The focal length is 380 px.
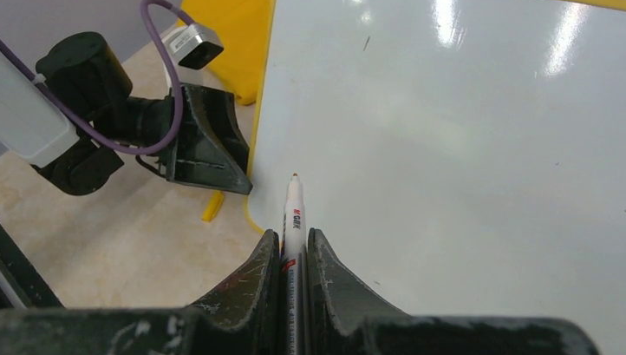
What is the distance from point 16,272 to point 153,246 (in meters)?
0.200

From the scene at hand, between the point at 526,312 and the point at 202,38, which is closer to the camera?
the point at 526,312

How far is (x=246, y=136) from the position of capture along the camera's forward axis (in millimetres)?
535

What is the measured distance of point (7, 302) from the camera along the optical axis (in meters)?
0.441

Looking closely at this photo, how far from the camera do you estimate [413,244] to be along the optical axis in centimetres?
31.7

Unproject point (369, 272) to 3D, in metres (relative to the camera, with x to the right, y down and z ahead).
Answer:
(0.053, 0.089, 0.350)

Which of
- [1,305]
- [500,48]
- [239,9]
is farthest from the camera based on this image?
[239,9]

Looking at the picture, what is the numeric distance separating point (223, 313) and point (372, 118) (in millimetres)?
259

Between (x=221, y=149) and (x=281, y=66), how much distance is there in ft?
0.323

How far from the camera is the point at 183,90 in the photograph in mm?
360

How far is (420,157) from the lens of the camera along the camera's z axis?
0.966 feet

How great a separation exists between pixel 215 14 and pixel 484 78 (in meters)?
0.511

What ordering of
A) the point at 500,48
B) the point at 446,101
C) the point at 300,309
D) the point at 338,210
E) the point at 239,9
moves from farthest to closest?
the point at 239,9, the point at 338,210, the point at 446,101, the point at 500,48, the point at 300,309

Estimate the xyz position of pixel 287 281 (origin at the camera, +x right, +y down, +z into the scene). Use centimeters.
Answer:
(-0.8, 3.1, 11.1)

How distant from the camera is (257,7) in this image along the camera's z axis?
0.619 meters

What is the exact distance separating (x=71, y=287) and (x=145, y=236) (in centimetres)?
10.3

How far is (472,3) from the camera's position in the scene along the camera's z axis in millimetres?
249

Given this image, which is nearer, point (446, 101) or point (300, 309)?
point (300, 309)

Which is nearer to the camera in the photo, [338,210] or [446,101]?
[446,101]

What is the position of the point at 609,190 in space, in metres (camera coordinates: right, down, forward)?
(0.180, 0.008, 0.228)

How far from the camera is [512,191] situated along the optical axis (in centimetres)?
26.1

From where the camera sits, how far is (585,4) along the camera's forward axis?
215 millimetres

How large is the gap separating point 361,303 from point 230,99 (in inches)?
14.88
